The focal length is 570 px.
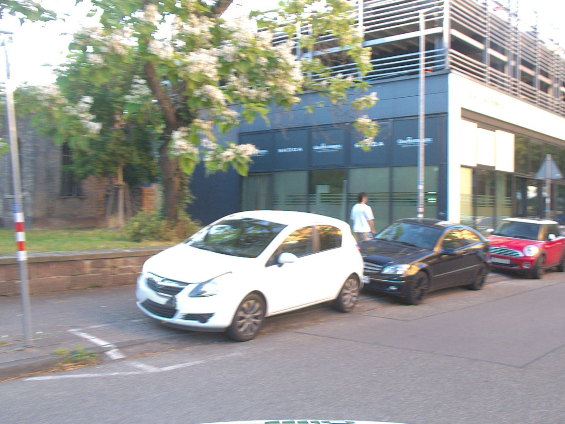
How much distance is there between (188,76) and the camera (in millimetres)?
6404

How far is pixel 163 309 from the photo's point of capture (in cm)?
697

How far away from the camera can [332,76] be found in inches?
599

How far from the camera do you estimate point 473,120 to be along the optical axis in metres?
19.8

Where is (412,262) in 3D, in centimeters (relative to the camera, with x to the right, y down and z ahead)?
(237, 88, 1038)

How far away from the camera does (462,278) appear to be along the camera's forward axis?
1178 centimetres

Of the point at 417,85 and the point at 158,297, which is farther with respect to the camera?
the point at 417,85

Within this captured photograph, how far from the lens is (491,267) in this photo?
1293 centimetres

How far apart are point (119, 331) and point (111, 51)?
3220 mm

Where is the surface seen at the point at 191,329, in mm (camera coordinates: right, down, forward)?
(-1087, 1343, 6851)

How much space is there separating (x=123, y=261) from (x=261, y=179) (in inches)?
660

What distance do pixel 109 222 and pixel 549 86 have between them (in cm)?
2057

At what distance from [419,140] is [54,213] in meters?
15.6

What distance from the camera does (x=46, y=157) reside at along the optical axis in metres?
24.2

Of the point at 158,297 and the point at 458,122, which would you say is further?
the point at 458,122

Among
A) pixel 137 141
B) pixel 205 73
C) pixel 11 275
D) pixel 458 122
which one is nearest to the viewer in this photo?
pixel 205 73

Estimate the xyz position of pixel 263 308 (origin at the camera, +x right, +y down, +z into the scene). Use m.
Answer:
(-0.24, 1.19, 7.43)

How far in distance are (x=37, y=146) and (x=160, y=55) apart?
19.4 m

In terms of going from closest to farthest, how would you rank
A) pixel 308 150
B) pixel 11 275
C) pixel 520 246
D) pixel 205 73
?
pixel 205 73, pixel 11 275, pixel 520 246, pixel 308 150

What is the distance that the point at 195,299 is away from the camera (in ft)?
22.4

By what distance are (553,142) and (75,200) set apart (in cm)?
2192

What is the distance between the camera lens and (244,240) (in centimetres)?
808
